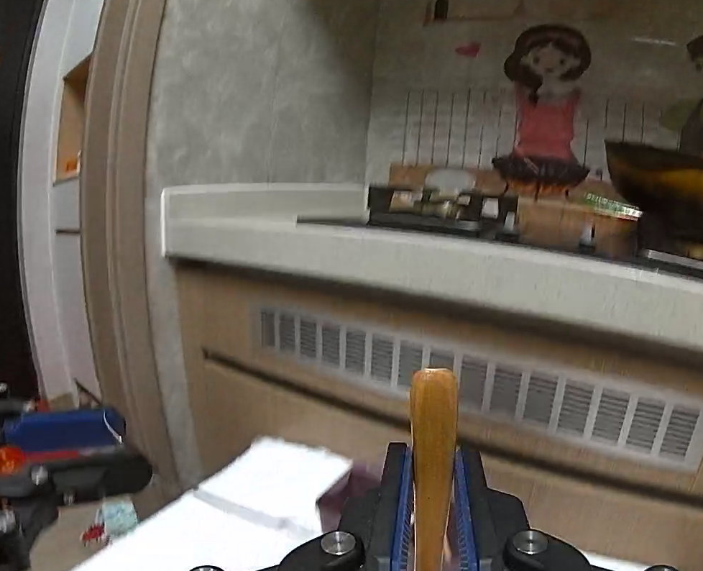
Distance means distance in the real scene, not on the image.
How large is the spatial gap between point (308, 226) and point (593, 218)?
2.089ft

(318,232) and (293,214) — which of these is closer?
(318,232)

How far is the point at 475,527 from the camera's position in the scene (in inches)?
3.21

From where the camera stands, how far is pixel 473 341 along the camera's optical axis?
1.450ft

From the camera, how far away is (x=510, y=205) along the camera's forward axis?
0.761m

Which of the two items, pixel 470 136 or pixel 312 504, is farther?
pixel 470 136

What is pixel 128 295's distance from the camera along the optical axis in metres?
0.653

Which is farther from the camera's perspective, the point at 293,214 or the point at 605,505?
the point at 293,214

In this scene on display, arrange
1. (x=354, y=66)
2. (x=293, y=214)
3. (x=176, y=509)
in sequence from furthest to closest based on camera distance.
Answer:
(x=354, y=66) > (x=293, y=214) > (x=176, y=509)

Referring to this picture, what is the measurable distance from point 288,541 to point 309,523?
4.1 cm

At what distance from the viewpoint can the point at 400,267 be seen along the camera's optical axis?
1.483 ft

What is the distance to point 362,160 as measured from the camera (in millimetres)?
1136

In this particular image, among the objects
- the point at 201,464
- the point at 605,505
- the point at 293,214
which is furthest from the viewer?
the point at 293,214

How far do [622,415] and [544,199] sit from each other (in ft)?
2.125

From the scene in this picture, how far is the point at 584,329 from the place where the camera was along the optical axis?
14.67 inches

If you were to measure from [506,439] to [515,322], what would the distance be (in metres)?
0.132

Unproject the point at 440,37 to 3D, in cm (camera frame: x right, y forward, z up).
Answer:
(19.1, 97.3, 62.8)

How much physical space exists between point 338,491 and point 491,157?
81.3 cm

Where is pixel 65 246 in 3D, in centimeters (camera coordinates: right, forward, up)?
(-115.5, 150.6, 19.0)

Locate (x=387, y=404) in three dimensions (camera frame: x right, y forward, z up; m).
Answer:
(0.041, 0.518, -0.142)

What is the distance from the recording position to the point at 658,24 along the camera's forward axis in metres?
0.667

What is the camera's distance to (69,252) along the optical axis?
1494mm

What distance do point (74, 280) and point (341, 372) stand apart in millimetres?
1456
